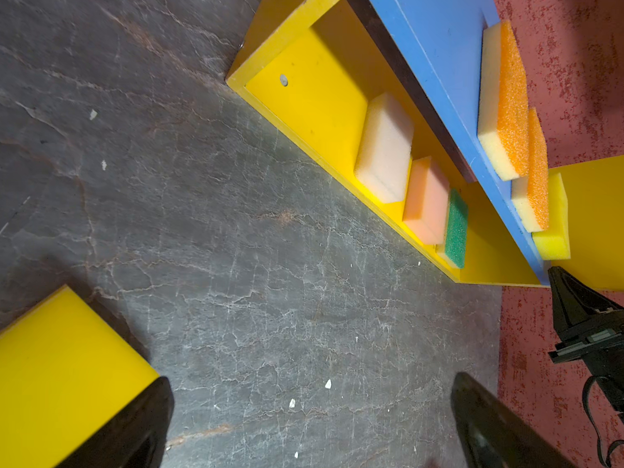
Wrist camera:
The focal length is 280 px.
Query: For the quickest grab of the orange sponge @ column 502, row 132, should the gripper parked at the right or left edge of the picture be used?
Result: right
Query: Suppose the image is mirrored so that its left and right trade places. Is the green sponge @ column 452, row 248 then on the right or left side?
Result: left
Query: To centre the green sponge @ column 452, row 248 in the frame, would a left or right pan of the camera help?
Result: right
Query: With fake shallow focus locked on the nearest part of the scene, which of the green sponge @ column 452, row 248 or the orange sponge @ column 502, row 132 would look crisper?
Result: the orange sponge
Query: If the robot turns its camera a little to the right, does the blue board @ column 436, row 17 move toward the middle of the view?
Result: yes
Query: If the true camera distance of the orange sponge @ column 502, row 132 were mistakenly recorded as the distance of the green sponge @ column 452, row 248, would the recorded value for the green sponge @ column 452, row 248 be too low or too high?
Result: too low
